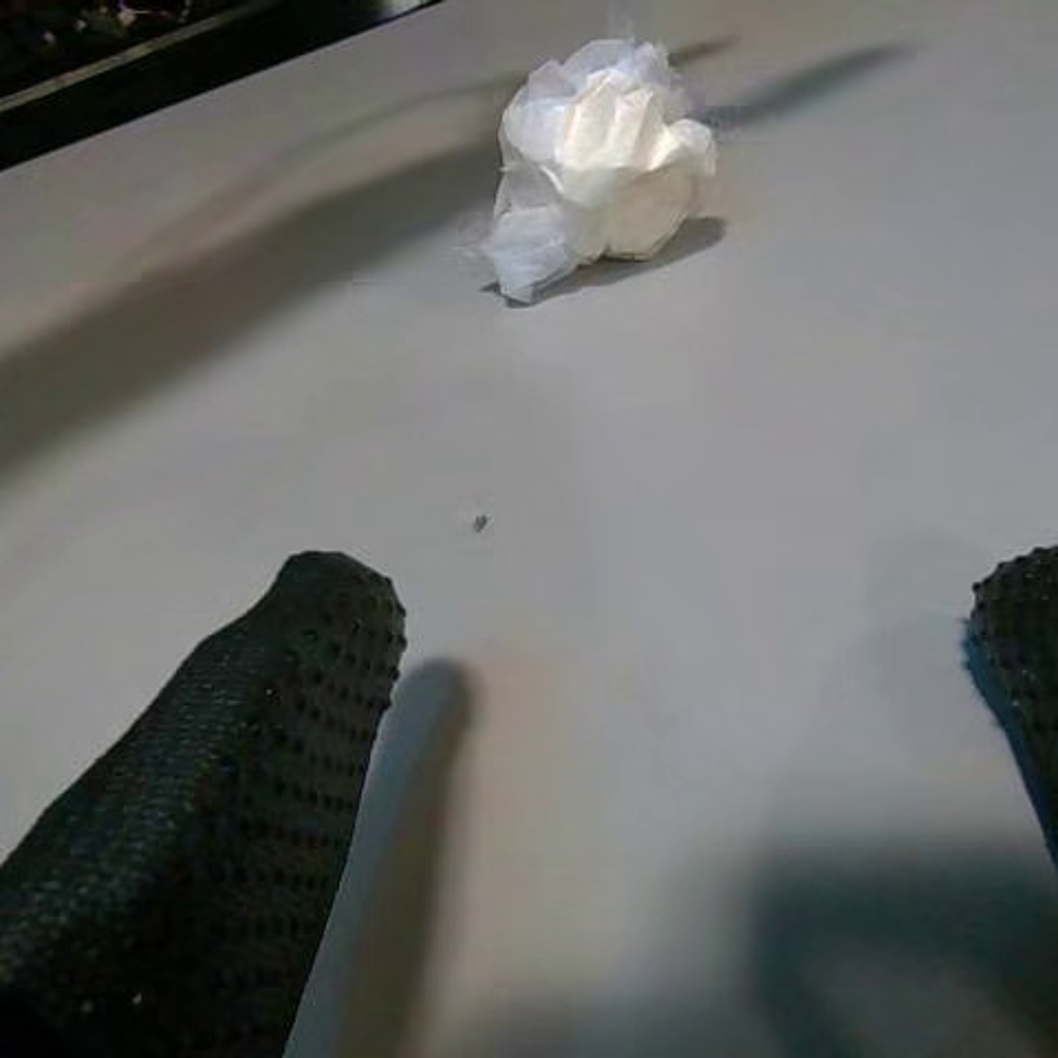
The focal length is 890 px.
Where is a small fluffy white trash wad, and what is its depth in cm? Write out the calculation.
Pixel: (607, 159)
Edges: (498, 194), (697, 122)
Span in the image = √((697 − 498)² + (194 − 122)²) = 212 px
True span ≈ 4.4 cm
Depth = focal length × true span ÷ span in the image = 890 × 4.4 ÷ 212 = 18.5 cm
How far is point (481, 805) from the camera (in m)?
0.096
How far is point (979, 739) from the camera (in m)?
0.090
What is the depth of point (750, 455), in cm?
13.4
